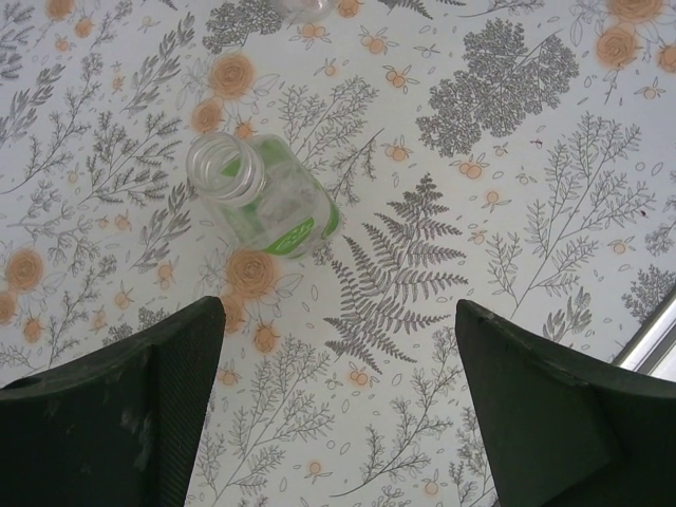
**Does the point at <112, 83> sit beyond the 50 cm mark from the camera? True or false?**
false

**Given the point at <329, 391> and the point at <496, 424>, return the one closer to the camera.**
the point at <496, 424>

**Camera-to-point at <351, 226> range?**
33.3 cm

**Checking: how far is the point at <282, 98> from my camera right now?**
35.2 cm

**Looking at this photo, what's the depth of the point at <448, 39>?**
33.3 cm

